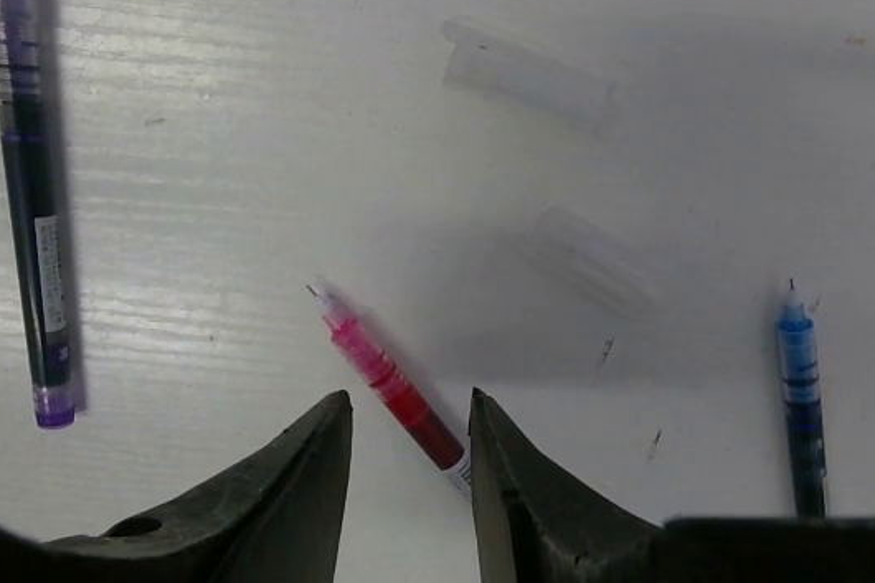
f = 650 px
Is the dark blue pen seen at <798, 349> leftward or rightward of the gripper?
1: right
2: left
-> 1
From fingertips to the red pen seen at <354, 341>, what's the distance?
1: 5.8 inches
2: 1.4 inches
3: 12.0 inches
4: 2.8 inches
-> 2
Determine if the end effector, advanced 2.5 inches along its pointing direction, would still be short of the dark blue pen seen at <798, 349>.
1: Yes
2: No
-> 2
